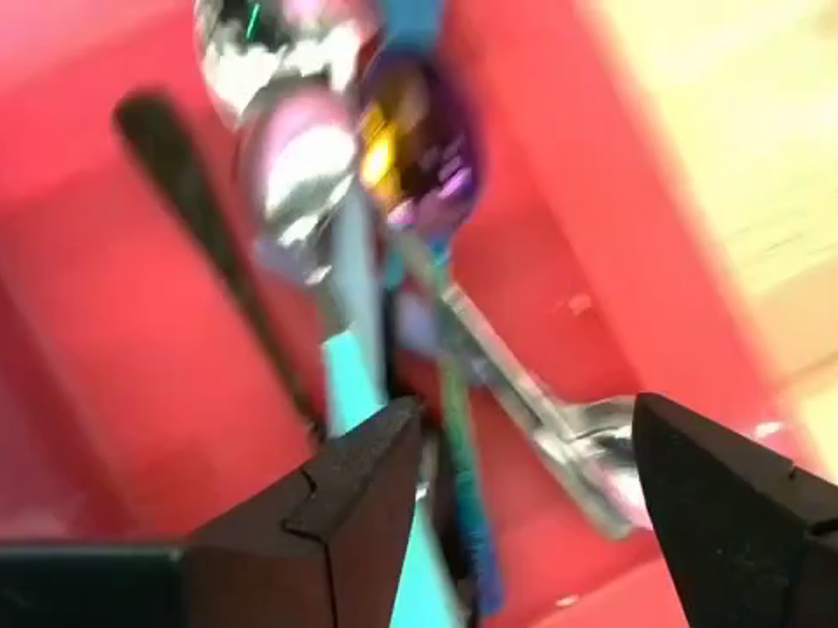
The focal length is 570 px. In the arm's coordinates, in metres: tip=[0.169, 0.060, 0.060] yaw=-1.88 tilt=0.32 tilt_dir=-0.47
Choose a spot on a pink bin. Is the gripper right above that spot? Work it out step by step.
Pink bin: pixel (54, 299)
Going straight down, the gripper lands at: (499, 376)
Error right in the image ≈ -0.137 m
Error up in the image ≈ 0.024 m
Image right, in the arm's axes = (cos(yaw), sin(yaw)) = (cos(-1.88), sin(-1.88)) = (-0.304, -0.953)
Image up, in the arm's axes = (-sin(yaw), cos(yaw)) = (0.953, -0.304)
Move = error right · image right + error up · image up = -0.137 · (-0.304, -0.953) + 0.024 · (0.953, -0.304) = (0.065, 0.123) m
New position = tip + move = (0.169, 0.060) + (0.065, 0.123) = (0.234, 0.183) m
Length of the move = √(0.065² + 0.123²) = 0.139 m
Lined up (within 0.02 m)? 0.139 ≥ 0.02, so no
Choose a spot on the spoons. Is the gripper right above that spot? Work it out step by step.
Spoons: pixel (393, 166)
Going straight down, the gripper lands at: (499, 376)
Error right in the image ≈ -0.029 m
Error up in the image ≈ 0.059 m
Image right, in the arm's axes = (cos(yaw), sin(yaw)) = (cos(-1.88), sin(-1.88)) = (-0.304, -0.953)
Image up, in the arm's axes = (-sin(yaw), cos(yaw)) = (0.953, -0.304)
Move = error right · image right + error up · image up = -0.029 · (-0.304, -0.953) + 0.059 · (0.953, -0.304) = (0.065, 0.010) m
New position = tip + move = (0.169, 0.060) + (0.065, 0.010) = (0.234, 0.070) m
Length of the move = √(0.065² + 0.010²) = 0.066 m
Lined up (within 0.02 m)? 0.066 ≥ 0.02, so no
